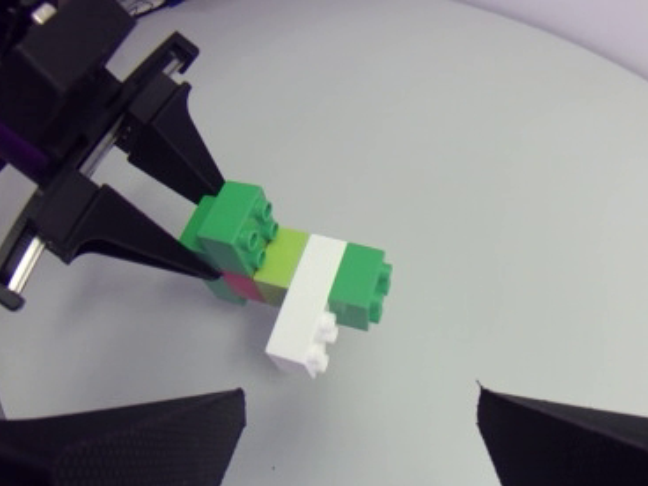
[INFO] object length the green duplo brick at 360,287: 3.8 centimeters
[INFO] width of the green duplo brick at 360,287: 2.4 centimeters
